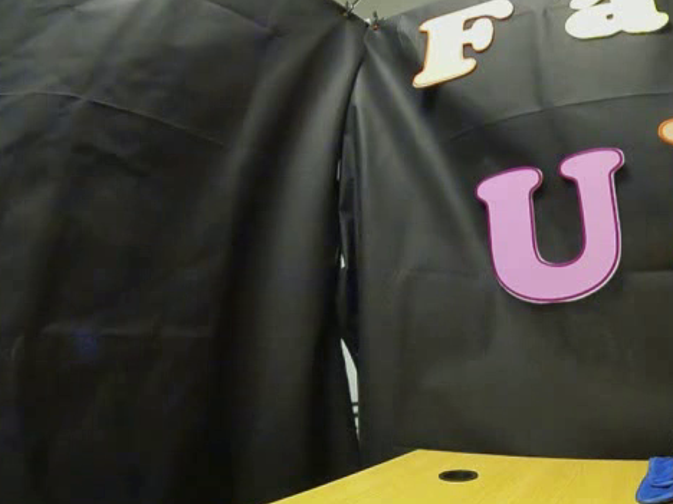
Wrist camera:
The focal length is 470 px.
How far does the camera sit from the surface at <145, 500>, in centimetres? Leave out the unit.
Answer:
62
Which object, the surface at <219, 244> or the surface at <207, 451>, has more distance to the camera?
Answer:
surface at <219, 244>
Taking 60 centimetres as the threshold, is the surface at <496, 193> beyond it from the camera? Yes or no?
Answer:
yes
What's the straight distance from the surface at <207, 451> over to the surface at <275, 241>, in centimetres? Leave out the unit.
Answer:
45
